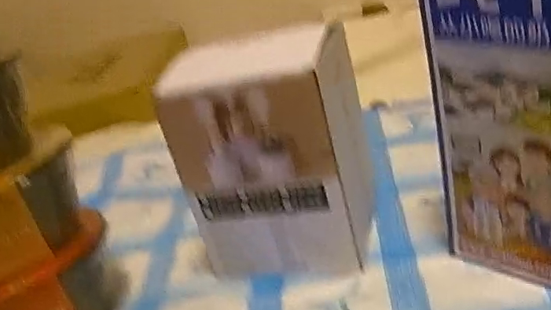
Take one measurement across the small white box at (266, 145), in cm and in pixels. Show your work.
True size ≈ 19.8 cm
Endpoints: (244, 38), (292, 271)
Size in pixels = √((292 - 244)² + (271 - 38)²) = 238 px
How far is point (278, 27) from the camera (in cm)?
117.8
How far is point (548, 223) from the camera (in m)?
0.394
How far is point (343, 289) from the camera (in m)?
0.475
